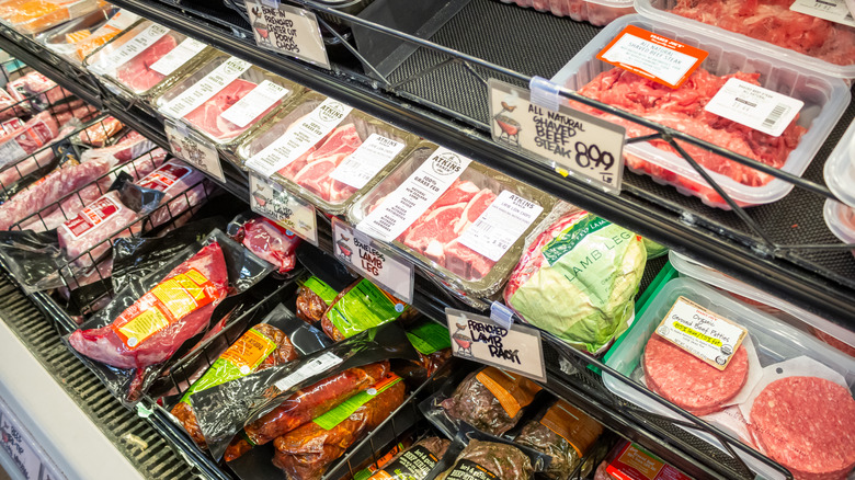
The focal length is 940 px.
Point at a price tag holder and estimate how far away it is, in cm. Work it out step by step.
Pixel: (558, 136)
Edges: (490, 102), (623, 169)
Span in the image = √((623 − 490)² + (169 − 102)²) = 149 px
True span ≈ 11.3 cm
Distance = focal length × true span ÷ span in the image = 940 × 11.3 ÷ 149 = 71.3 cm
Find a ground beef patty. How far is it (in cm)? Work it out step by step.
Pixel: (692, 377)
Edges: (643, 364), (741, 389)
Span in the image = √((741 − 643)² + (389 − 364)²) = 101 px
True span ≈ 9.0 cm
Distance = focal length × true span ÷ span in the image = 940 × 9.0 ÷ 101 = 83.8 cm
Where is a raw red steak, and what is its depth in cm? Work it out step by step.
Pixel: (159, 316)
Edges: (94, 360), (225, 269)
Span in the image = √((225 − 94)² + (360 − 269)²) = 160 px
True span ≈ 18.9 cm
Distance = focal length × true span ÷ span in the image = 940 × 18.9 ÷ 160 = 111.0 cm
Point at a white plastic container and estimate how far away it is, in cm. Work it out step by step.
Pixel: (722, 64)
Edges: (562, 68), (828, 134)
Span in the image = √((828 − 562)² + (134 − 68)²) = 274 px
True span ≈ 22.3 cm
Distance = focal length × true span ÷ span in the image = 940 × 22.3 ÷ 274 = 76.5 cm
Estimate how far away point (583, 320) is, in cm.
82.5
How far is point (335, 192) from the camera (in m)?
1.00
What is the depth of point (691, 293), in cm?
91.6
